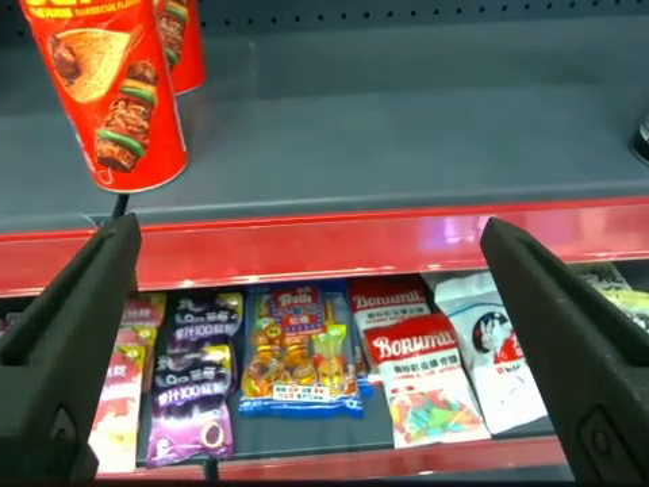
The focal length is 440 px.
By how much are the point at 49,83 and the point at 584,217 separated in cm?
42.3

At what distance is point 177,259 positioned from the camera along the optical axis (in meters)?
0.246

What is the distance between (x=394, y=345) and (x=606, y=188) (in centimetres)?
38.2

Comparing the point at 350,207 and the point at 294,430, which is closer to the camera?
the point at 350,207

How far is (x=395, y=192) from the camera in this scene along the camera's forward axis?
0.882ft

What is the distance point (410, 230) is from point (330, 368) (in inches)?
14.77

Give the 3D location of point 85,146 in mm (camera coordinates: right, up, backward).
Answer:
(-137, 56, -240)

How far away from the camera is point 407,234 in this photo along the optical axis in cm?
26.2

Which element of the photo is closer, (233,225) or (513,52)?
(233,225)

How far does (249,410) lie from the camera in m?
0.550

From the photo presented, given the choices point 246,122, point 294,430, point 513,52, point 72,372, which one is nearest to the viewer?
point 72,372

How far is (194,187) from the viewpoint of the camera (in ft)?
0.861

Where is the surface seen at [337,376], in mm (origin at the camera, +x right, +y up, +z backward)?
(16, -176, -583)

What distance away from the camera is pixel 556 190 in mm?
281

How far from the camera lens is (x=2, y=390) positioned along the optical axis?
0.215 feet

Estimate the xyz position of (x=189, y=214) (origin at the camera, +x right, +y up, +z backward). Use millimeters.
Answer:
(-77, 17, -247)

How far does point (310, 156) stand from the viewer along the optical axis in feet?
0.970

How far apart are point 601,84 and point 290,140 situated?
27.7cm

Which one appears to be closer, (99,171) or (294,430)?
(99,171)

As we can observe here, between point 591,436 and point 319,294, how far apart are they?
1.960 feet

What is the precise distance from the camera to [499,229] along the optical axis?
12.3cm

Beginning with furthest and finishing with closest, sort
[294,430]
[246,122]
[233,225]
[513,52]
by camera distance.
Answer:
[294,430], [513,52], [246,122], [233,225]

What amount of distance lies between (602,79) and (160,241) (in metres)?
0.394
